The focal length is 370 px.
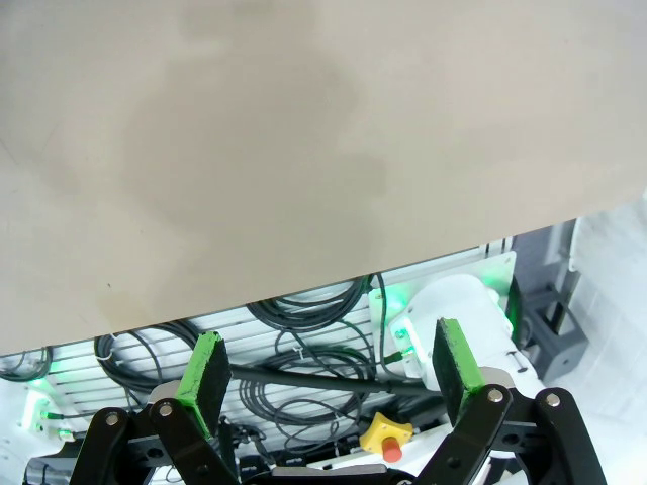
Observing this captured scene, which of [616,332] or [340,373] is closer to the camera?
[340,373]

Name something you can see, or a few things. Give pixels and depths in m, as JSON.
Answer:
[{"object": "yellow-and-red button", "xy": [382, 438], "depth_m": 0.634}]

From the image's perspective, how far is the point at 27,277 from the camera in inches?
9.67

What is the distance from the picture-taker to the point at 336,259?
0.965 feet

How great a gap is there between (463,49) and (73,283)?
355mm

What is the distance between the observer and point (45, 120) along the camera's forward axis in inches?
7.35

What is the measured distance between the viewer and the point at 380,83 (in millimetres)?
222

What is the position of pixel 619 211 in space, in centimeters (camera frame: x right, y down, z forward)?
(122.3, -17.4, 116.6)

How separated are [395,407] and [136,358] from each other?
0.50 meters

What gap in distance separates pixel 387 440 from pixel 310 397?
0.569 feet

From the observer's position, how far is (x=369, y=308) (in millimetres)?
531

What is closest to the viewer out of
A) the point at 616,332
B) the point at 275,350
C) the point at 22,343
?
the point at 22,343

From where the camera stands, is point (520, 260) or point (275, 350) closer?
point (275, 350)

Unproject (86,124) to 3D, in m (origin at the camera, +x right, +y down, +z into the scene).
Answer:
(-0.159, -0.086, 0.197)

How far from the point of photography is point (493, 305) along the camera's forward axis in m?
0.49

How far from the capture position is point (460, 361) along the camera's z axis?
0.10 meters

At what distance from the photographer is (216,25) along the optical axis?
184 millimetres

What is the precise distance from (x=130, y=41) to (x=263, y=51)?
0.09 m
